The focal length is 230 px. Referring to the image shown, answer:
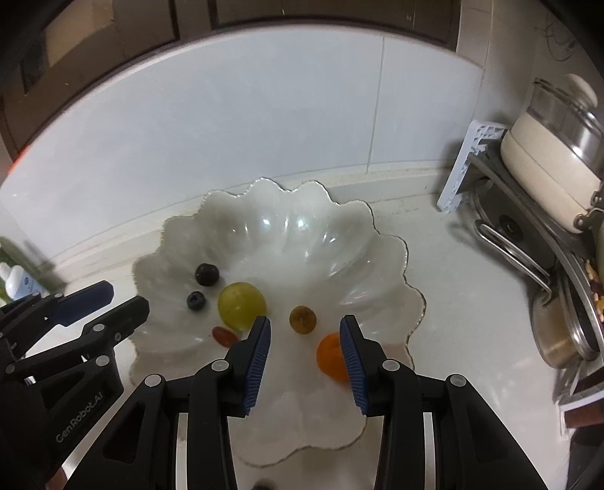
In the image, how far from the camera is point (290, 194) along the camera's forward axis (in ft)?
0.875

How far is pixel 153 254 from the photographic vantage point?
0.220 m

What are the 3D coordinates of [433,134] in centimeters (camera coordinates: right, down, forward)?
(19.2, -18.6, 27.2)

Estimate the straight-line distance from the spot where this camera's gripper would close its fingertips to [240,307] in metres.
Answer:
0.096

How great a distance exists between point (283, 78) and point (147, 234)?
0.263 metres

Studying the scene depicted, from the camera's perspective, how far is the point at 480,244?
0.972 ft

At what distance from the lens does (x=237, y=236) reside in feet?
0.906

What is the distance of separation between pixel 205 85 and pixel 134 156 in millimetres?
114

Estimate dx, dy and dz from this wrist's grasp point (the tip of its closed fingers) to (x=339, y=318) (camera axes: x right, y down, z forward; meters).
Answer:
(0.034, 0.024, 0.103)

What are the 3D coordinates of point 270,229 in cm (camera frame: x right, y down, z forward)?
(-4.2, -3.6, 27.8)

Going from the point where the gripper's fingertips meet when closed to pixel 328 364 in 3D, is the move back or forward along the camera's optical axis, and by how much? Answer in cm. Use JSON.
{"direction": "forward", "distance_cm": 5.2}

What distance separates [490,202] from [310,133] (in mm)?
331

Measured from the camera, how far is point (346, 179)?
0.304m

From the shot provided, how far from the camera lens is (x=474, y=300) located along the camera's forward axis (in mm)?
245

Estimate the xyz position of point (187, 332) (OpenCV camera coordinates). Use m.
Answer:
(-0.128, 0.080, 0.221)

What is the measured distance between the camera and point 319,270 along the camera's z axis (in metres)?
0.264

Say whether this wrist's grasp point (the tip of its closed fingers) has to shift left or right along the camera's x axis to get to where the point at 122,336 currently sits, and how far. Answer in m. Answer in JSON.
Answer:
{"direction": "left", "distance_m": 0.103}

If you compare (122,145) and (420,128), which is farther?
(420,128)

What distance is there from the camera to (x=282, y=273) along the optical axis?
26.8cm

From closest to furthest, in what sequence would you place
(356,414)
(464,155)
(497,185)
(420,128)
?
(356,414) < (497,185) < (464,155) < (420,128)

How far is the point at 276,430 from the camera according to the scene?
14.8 centimetres

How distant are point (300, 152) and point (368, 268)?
0.521 ft

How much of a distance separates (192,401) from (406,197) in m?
0.387

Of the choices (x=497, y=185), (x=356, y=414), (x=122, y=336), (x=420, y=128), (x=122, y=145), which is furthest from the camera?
(x=420, y=128)

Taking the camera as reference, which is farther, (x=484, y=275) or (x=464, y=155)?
(x=484, y=275)

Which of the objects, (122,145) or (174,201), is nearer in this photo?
(122,145)

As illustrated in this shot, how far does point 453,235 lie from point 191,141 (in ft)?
1.241
